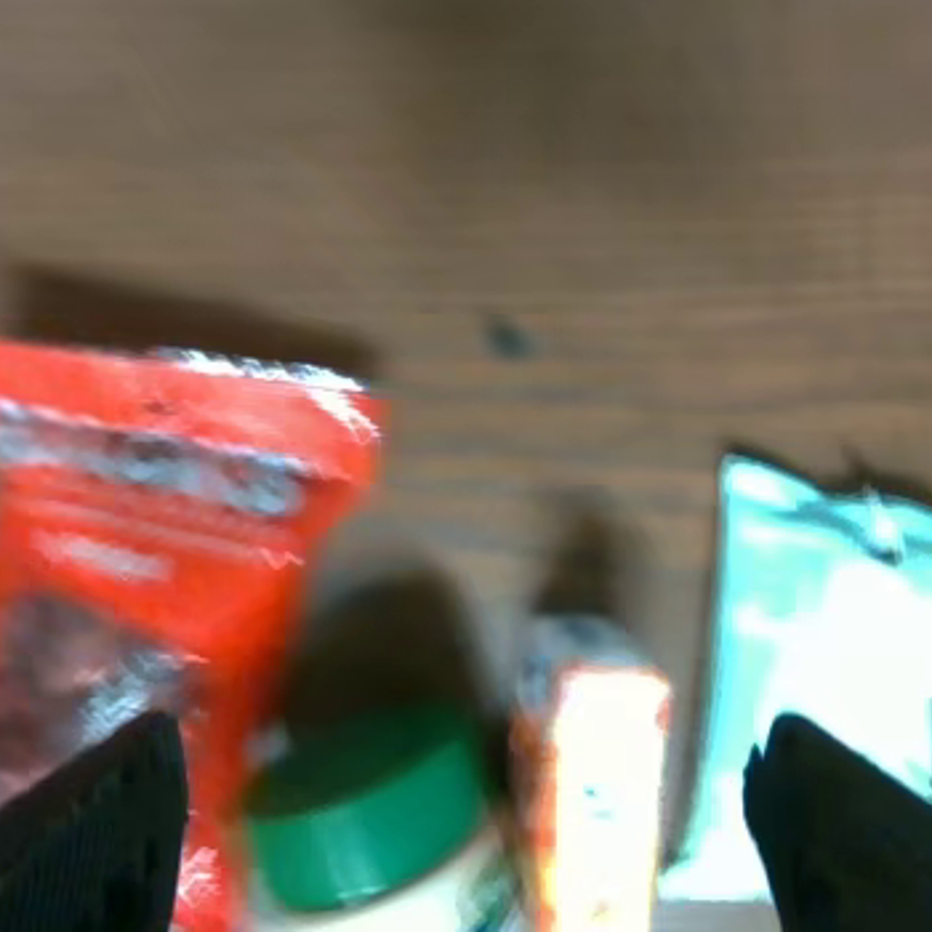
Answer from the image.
> How should I move, left or right, to get my gripper in line with the red bag at (185, 462)?
Left
> After a 6 cm push forward along its pointing axis, is the end effector still shy of the mint wipes pack at (861, 584)? Reply YES or NO.
YES
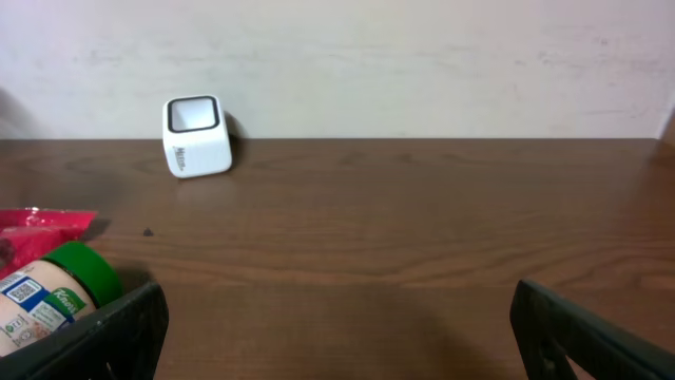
> How should I move, left or right, to get my gripper in line with the red bag at (36, 228)?
Left
> After a 50 cm push forward along its pointing axis, is the end effector still shy of the red bag at (36, 228)? Reply YES or NO.
NO
